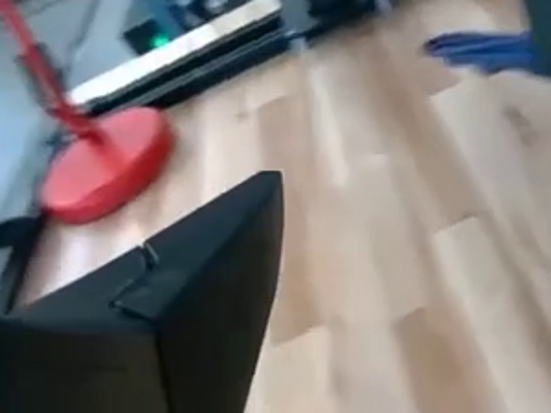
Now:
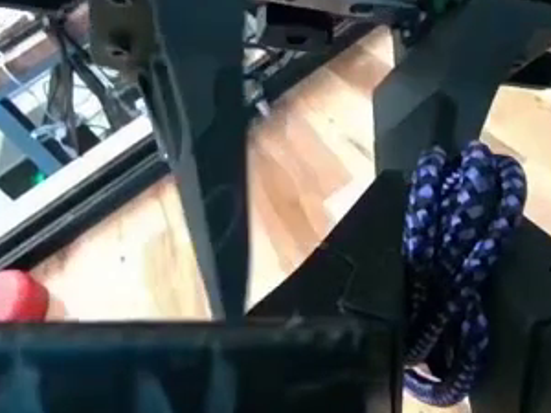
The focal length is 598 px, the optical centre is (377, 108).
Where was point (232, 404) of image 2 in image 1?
on the gripper
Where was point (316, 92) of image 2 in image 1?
out of view
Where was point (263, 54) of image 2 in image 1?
out of view
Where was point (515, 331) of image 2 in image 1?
on the gripper
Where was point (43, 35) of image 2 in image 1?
out of view
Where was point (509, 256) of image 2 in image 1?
on the gripper
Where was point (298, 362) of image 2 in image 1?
on the gripper
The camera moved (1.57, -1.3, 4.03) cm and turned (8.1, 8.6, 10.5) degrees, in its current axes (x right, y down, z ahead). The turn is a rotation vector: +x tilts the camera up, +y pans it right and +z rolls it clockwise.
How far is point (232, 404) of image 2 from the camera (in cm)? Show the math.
Match in image 1: it moves with the camera, so can't triangulate
Estimated depth ≈ 3.6 cm
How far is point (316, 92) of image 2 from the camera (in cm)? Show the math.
Match in image 1: out of view, so can't triangulate
Estimated depth ≈ 64.6 cm
